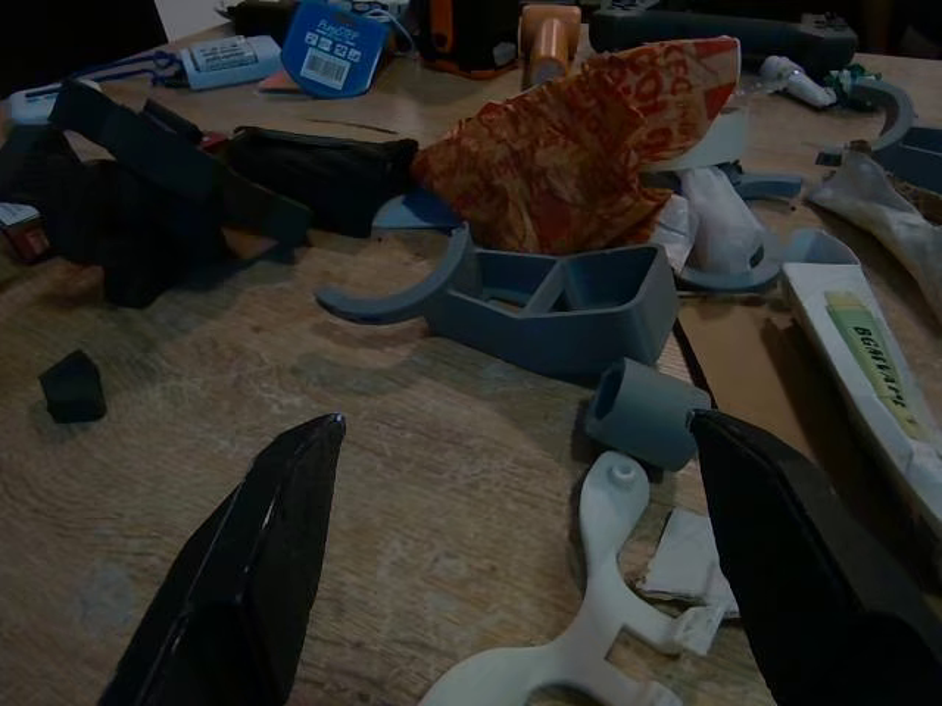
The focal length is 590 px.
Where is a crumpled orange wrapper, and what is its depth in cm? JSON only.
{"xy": [590, 140], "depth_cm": 24.8}
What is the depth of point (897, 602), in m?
0.06
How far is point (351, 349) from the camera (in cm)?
23.6
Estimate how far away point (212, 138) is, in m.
0.31
